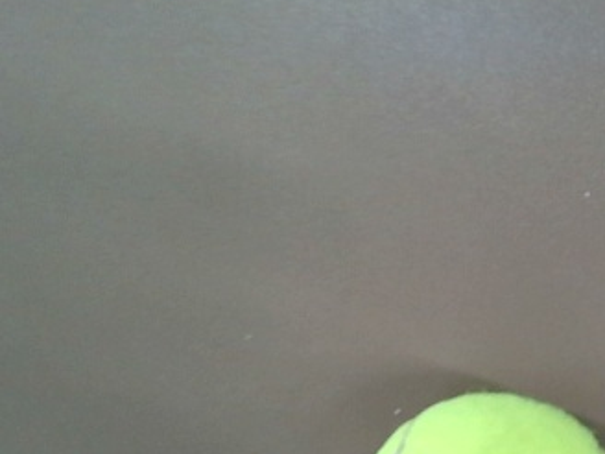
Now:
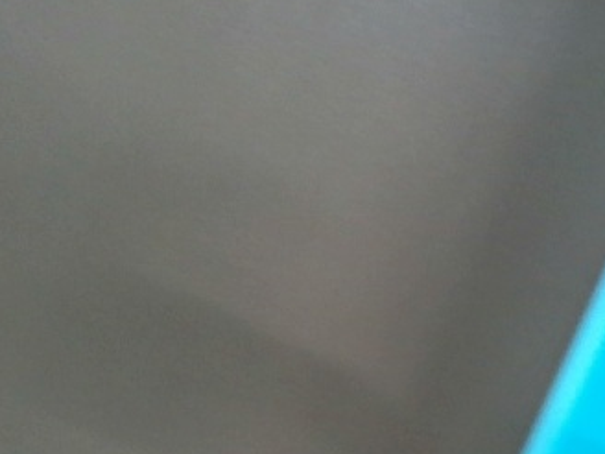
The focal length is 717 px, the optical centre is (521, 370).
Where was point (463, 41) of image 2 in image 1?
out of view
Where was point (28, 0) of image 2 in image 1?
out of view
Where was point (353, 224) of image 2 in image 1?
out of view
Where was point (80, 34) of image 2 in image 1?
out of view
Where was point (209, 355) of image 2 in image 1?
out of view
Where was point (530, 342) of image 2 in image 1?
out of view
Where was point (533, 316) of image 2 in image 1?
out of view
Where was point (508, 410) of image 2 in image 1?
out of view
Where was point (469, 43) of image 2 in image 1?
out of view
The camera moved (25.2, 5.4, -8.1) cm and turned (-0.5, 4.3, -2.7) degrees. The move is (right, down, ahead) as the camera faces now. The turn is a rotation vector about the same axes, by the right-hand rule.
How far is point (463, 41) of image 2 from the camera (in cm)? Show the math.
Same point in image 1: out of view, so can't triangulate
Estimated depth ≈ 25.4 cm
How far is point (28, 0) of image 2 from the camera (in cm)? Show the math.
Same point in image 1: out of view, so can't triangulate
Estimated depth ≈ 25.3 cm
